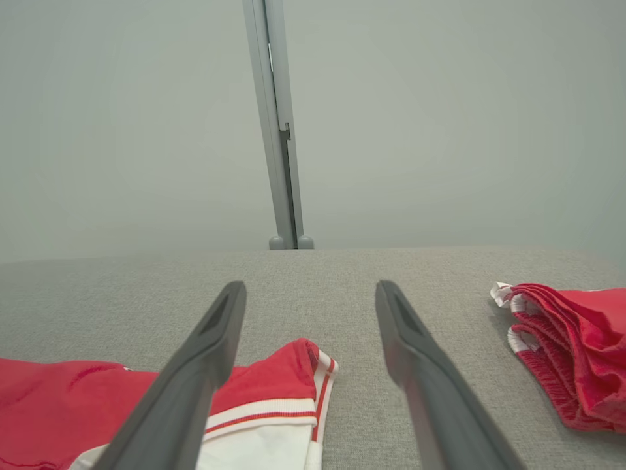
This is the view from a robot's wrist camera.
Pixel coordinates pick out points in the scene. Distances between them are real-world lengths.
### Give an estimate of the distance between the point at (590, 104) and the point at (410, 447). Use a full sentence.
In the real scene, the point at (590, 104) and the point at (410, 447) are separated by 744 mm, point to point.

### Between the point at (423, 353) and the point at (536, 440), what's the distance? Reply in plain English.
Straight-line distance, the point at (423, 353) to the point at (536, 440): 203 mm.

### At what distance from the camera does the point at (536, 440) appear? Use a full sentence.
Looking through the camera, the point at (536, 440) is about 200 mm away.

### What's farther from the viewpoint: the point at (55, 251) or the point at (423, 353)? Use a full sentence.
Out of the point at (55, 251) and the point at (423, 353), the one further from the camera is the point at (55, 251).

